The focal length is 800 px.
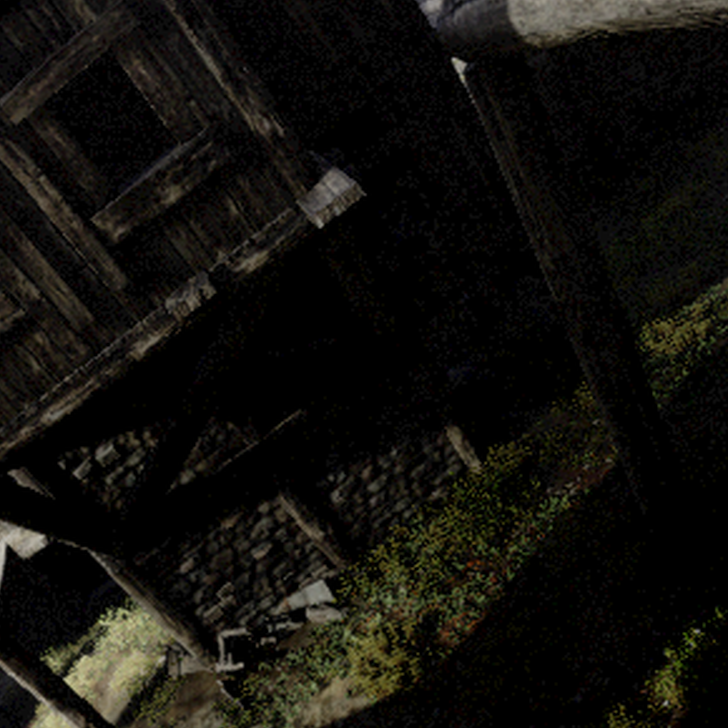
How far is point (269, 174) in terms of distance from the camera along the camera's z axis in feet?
25.4

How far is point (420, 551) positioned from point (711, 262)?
626 cm

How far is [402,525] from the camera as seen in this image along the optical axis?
11.7m

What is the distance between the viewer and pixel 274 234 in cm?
780

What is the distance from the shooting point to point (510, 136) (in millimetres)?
6121

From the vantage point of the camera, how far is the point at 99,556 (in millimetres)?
10546

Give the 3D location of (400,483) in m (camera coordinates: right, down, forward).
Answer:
(0.52, 1.80, 11.50)

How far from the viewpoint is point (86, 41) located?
23.0 feet

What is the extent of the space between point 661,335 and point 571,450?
2.41 metres

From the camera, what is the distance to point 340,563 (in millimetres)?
11535

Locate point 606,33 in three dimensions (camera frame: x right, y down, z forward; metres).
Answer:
(1.06, -1.41, 3.92)

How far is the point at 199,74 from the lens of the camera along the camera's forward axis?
24.2 ft

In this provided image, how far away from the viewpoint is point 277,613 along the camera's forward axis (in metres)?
11.5

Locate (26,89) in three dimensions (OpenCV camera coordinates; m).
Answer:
(-2.78, -2.17, 6.97)
